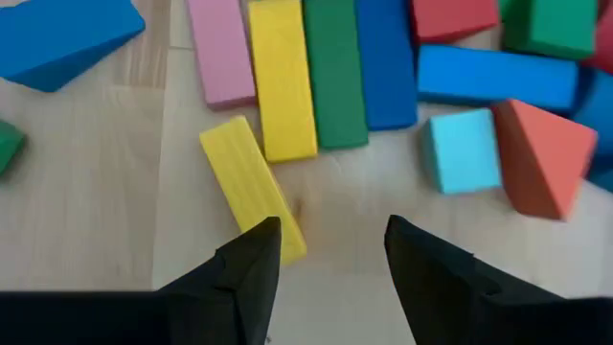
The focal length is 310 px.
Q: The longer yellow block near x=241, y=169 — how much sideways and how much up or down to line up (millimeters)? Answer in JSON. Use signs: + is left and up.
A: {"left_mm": 42, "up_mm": 6}
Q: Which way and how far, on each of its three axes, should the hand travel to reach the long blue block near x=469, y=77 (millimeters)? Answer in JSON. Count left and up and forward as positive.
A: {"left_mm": -66, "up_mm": 47, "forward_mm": 58}
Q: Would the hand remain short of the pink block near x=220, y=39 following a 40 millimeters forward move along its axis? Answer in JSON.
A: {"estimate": true}
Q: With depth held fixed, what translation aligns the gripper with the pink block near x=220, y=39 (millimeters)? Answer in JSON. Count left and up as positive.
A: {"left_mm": 52, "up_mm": 64}
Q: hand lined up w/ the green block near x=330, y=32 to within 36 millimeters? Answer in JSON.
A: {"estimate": false}
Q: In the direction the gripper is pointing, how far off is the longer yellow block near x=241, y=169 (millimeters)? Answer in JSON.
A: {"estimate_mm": 42}
